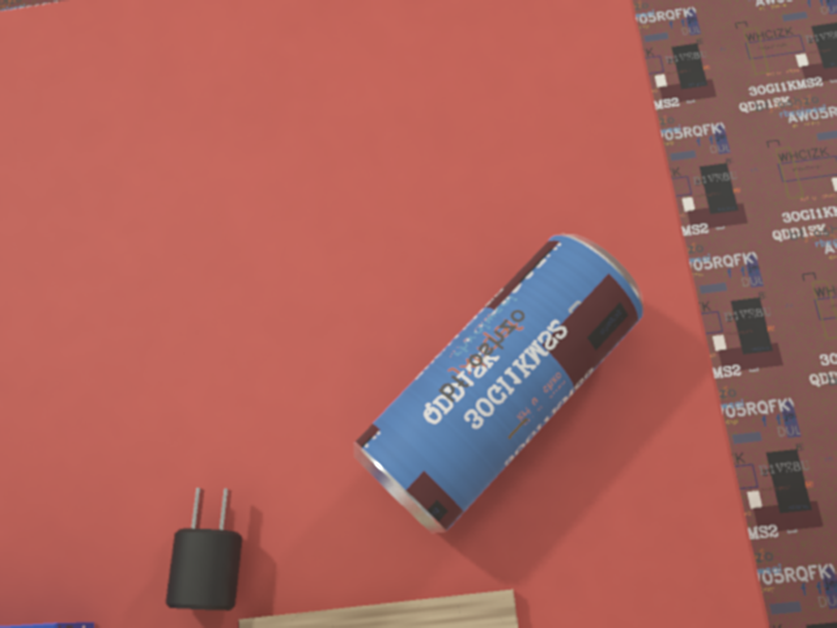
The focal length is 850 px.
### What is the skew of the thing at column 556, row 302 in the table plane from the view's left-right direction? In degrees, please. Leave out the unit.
46

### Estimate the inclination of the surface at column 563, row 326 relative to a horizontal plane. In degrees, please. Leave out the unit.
19

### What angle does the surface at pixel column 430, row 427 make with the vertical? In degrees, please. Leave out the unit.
85

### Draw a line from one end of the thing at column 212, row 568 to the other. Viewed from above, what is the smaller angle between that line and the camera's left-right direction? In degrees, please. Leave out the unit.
88

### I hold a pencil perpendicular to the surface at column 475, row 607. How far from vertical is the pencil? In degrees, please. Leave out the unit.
0

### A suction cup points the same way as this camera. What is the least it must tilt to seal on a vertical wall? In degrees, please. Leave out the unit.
70

